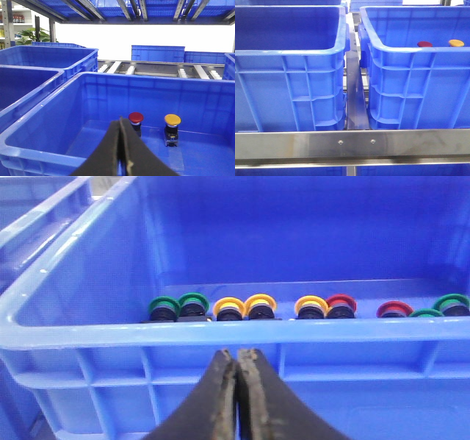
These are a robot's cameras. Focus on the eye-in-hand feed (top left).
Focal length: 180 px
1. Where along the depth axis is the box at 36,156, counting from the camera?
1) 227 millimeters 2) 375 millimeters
1) 227 millimeters
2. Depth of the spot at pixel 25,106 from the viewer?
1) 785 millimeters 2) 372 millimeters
2) 372 millimeters
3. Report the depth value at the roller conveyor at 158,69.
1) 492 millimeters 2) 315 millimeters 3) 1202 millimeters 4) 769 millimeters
3) 1202 millimeters
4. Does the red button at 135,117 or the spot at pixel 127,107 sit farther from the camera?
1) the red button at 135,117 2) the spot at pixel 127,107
2) the spot at pixel 127,107
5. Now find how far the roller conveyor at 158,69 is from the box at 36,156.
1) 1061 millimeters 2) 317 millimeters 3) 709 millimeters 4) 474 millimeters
1) 1061 millimeters
